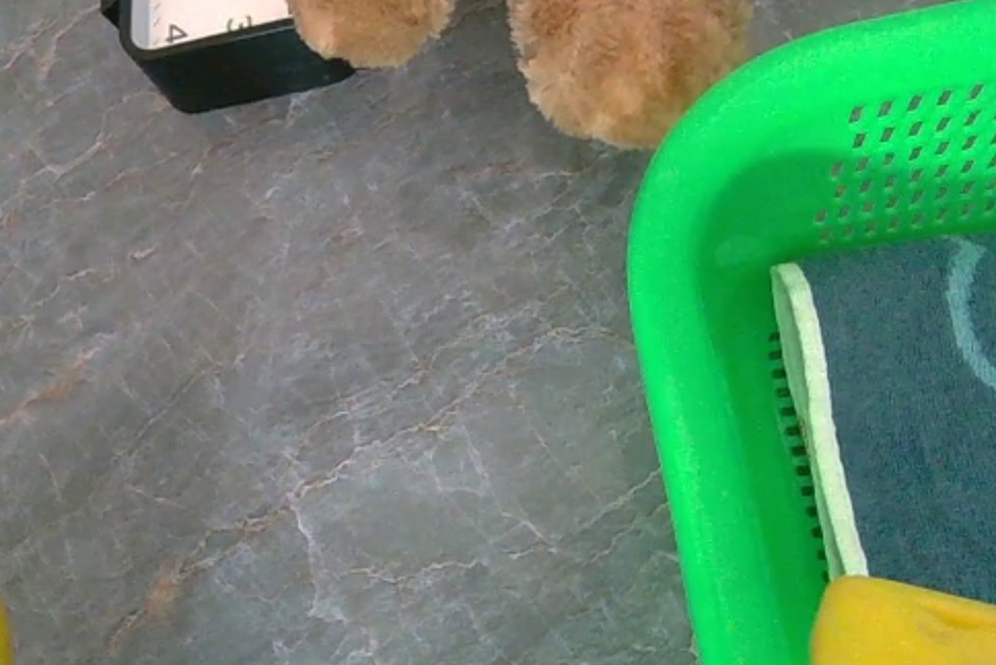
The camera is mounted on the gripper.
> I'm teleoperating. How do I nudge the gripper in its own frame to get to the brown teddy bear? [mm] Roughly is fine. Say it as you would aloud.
sixty-one millimetres right / forty-eight millimetres up / one hundred sixty-nine millimetres forward
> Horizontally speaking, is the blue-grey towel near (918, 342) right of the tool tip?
yes
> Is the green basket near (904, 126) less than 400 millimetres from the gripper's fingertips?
yes
